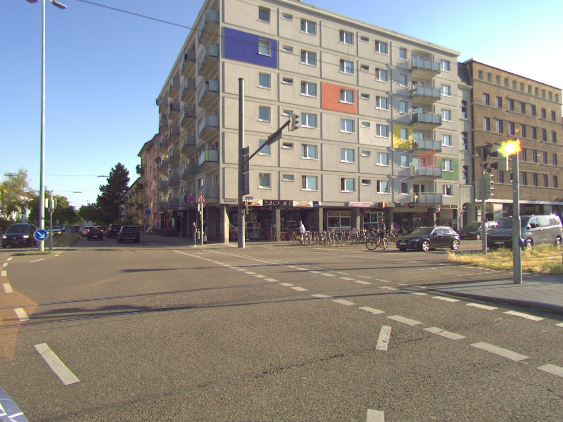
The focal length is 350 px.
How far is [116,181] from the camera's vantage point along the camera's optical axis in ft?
251

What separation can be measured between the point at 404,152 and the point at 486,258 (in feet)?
83.8

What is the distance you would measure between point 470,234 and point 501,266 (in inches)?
1012

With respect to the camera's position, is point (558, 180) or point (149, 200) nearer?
point (558, 180)

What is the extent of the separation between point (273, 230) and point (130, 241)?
12.9 metres

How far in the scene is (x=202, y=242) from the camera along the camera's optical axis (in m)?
28.1

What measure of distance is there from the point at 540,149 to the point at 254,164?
142 ft

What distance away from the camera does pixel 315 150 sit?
3235cm

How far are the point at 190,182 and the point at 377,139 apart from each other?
19.9 m

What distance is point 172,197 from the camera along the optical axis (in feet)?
145

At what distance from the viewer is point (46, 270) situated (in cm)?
1083

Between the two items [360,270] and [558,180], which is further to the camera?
[558,180]

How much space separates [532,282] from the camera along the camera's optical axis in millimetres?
8053

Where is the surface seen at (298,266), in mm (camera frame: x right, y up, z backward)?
(563, -1824, -12038)

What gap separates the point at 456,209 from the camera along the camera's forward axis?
136ft

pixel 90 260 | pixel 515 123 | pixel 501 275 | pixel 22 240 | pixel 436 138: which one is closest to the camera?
pixel 501 275

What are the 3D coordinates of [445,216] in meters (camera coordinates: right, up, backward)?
(19.51, -0.64, -42.76)

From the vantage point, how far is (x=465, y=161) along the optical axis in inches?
1681

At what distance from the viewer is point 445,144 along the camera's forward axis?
41203mm

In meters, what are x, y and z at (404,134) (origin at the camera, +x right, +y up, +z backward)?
(13.23, 7.98, -38.45)

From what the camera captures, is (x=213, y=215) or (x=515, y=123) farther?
(x=515, y=123)

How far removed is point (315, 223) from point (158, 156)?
29.8m

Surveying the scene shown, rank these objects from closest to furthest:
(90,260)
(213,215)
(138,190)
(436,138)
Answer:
(90,260) → (213,215) → (436,138) → (138,190)
